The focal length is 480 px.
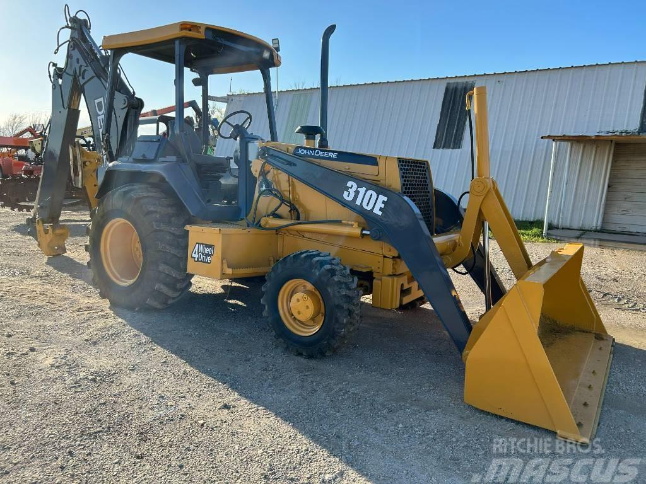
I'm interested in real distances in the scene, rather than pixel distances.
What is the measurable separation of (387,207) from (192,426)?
2184 mm

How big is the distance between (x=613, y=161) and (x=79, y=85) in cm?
1260

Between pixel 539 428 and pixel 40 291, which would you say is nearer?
pixel 539 428

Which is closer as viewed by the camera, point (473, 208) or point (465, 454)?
point (465, 454)

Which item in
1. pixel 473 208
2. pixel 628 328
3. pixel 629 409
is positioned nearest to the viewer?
pixel 629 409

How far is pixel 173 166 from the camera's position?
16.8 feet

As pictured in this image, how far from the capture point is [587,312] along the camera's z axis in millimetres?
4438

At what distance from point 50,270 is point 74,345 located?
3.39 metres

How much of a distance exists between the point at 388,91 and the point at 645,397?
14.0 metres

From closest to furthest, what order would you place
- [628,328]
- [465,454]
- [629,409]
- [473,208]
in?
[465,454]
[629,409]
[473,208]
[628,328]

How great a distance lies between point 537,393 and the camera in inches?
117

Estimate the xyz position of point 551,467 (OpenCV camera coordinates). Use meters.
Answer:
(1.27, 1.25, 2.67)

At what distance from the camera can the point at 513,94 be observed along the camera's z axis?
14047mm

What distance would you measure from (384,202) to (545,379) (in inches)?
70.1

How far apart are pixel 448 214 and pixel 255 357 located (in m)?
2.58

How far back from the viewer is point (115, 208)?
5.25 metres

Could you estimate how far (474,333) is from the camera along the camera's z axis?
348 cm

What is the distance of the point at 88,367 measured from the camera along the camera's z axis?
12.5 ft

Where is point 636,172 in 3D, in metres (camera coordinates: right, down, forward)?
(8.16, -1.80, 12.55)

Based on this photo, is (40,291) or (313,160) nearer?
(313,160)

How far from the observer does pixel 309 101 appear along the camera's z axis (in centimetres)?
1752

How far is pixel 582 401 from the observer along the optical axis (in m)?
3.18

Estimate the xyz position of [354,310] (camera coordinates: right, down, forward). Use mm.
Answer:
(251, 539, 3801)
